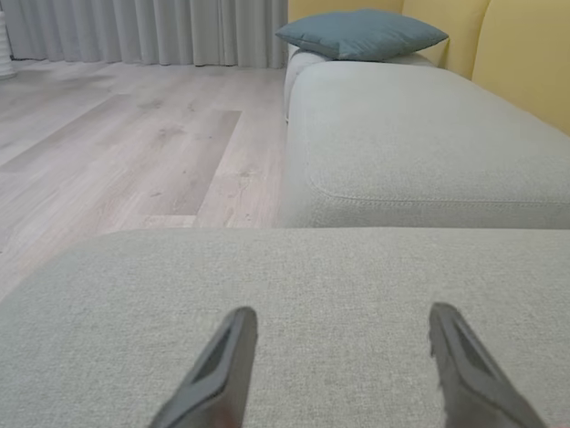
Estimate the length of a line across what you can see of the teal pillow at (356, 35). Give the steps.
Real size ≈ 64.6 cm
Opposite edges: (276, 35), (447, 35)
Size in pixels = 447 - 276 = 171 px
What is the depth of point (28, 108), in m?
2.102
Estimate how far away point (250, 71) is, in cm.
320.3
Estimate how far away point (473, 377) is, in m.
0.081
